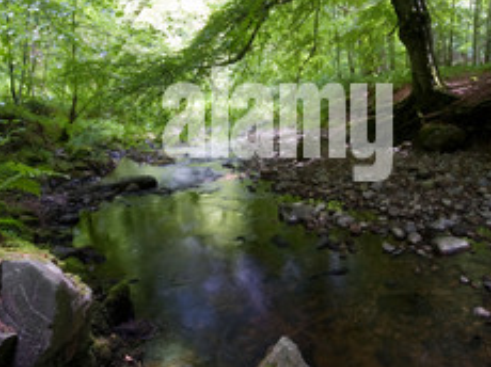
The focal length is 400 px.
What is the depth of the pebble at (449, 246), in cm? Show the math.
Edges: (434, 245), (470, 245)
True size ≈ 39.4 cm
Size in the image = 470 − 434 = 36 px
Depth = focal length × true size / size in the image = 400 × 39.4 / 36 = 437.8 cm
